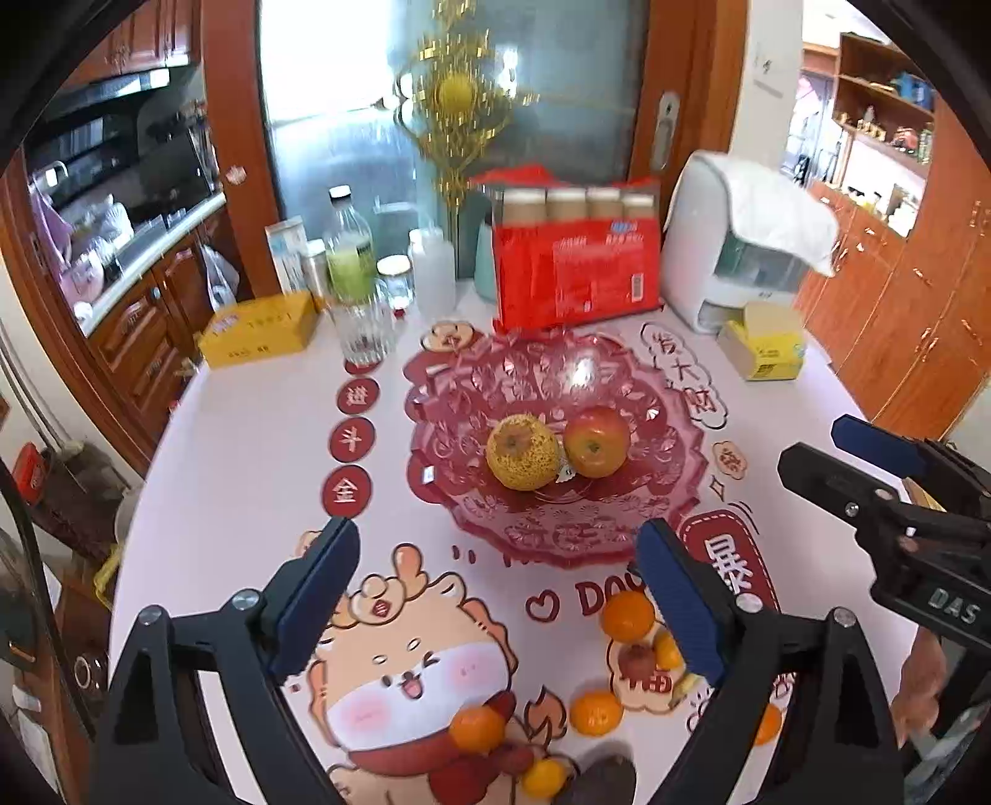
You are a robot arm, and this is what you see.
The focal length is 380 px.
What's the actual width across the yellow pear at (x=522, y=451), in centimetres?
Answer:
Approx. 7 cm.
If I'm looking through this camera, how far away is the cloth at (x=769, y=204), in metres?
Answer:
Approx. 0.37 m.
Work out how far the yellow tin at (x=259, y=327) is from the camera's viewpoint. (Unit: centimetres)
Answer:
Approx. 47 cm.
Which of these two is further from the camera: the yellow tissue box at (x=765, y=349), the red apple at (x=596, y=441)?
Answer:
The yellow tissue box.
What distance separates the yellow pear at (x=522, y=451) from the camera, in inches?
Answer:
Approx. 13 in.
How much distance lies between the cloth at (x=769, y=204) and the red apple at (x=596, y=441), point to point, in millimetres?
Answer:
Approx. 446 mm.
